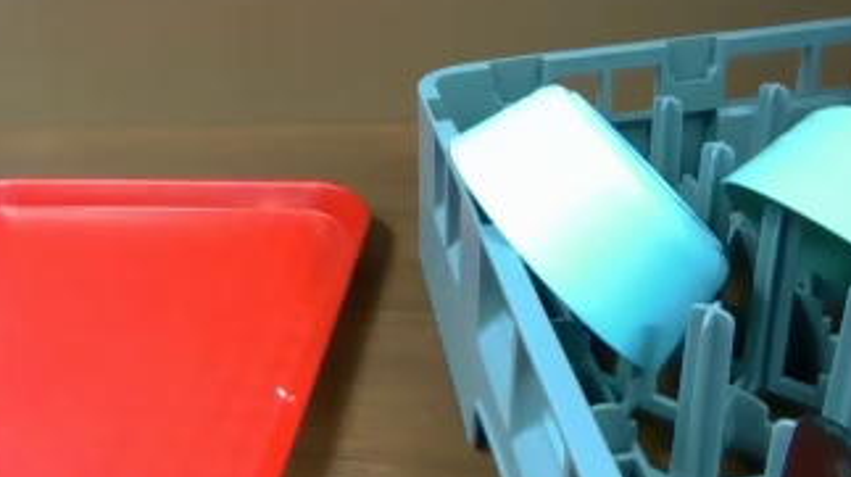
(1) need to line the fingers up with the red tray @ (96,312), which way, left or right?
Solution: The answer is left.
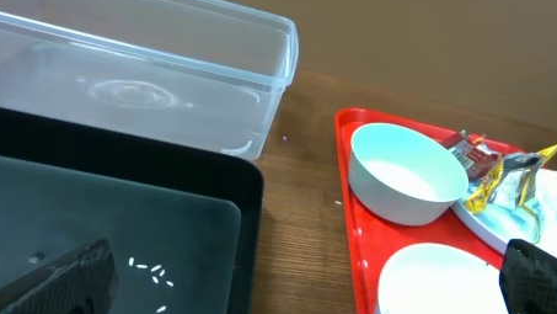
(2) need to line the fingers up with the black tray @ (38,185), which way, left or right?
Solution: The answer is left.
